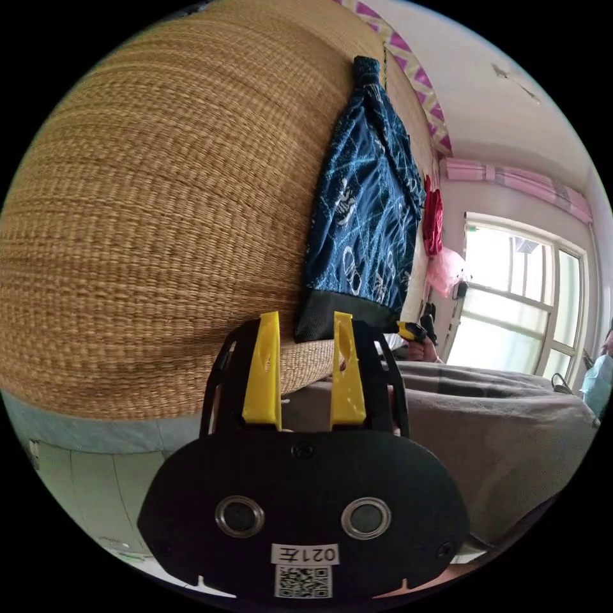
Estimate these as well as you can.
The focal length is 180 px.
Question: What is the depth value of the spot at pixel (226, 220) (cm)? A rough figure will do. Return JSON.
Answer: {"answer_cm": 13}

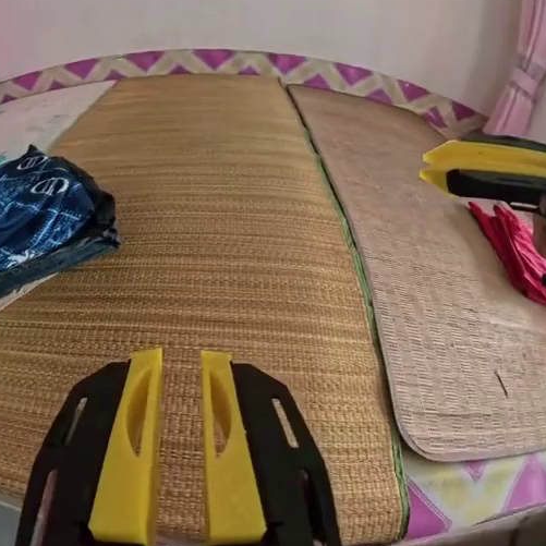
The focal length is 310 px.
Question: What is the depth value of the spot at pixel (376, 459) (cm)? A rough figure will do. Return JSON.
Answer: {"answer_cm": 39}

